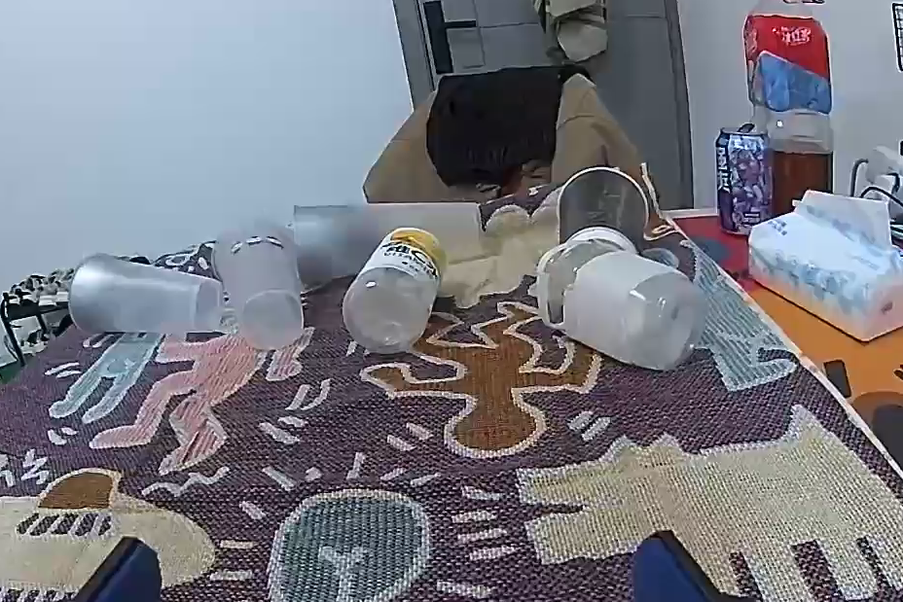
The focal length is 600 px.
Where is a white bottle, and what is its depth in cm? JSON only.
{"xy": [385, 307], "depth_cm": 42.4}
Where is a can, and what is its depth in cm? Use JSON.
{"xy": [742, 149], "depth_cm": 49.9}
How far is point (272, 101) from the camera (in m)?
1.761
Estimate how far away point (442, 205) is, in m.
0.593
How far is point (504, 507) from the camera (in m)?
0.281
